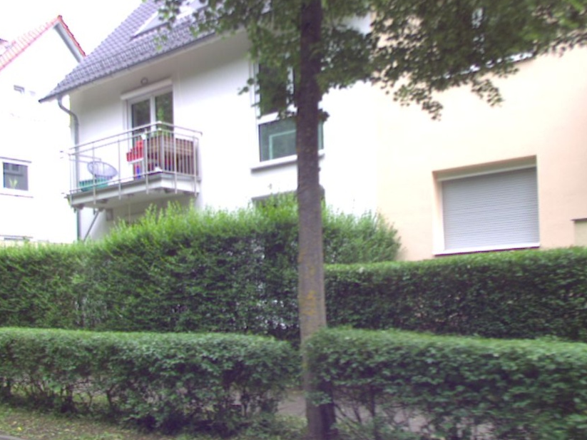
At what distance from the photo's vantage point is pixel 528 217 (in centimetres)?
1155

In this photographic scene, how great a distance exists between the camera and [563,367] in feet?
15.0

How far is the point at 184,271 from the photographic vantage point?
1156 cm

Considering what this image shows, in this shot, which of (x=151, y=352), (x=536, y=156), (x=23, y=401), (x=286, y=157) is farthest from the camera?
(x=286, y=157)

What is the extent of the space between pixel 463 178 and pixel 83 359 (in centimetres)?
729

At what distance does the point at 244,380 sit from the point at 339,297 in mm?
3513

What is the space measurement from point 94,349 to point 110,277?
216 inches

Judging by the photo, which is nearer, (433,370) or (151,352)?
(433,370)

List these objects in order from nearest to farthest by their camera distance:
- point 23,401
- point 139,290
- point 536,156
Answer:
point 23,401 → point 536,156 → point 139,290

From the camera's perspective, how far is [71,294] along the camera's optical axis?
1343cm

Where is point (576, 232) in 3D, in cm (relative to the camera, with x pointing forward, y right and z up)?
(881, 341, -16)

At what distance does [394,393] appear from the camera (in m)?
5.51

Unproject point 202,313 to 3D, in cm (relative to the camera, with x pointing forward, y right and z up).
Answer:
(1126, -146, -146)

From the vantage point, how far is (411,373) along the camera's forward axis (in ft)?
17.3

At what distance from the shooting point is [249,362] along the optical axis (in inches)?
239

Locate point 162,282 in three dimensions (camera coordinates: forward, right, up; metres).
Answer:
(11.81, -2.22, -1.01)

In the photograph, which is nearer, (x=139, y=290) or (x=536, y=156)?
(x=536, y=156)

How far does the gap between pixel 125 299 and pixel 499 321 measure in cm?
681

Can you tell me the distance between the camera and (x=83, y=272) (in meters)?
13.9

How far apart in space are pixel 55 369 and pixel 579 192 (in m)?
7.81

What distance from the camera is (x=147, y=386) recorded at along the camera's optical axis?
7.48 metres

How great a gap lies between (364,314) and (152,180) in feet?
21.5

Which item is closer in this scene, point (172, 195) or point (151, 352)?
point (151, 352)
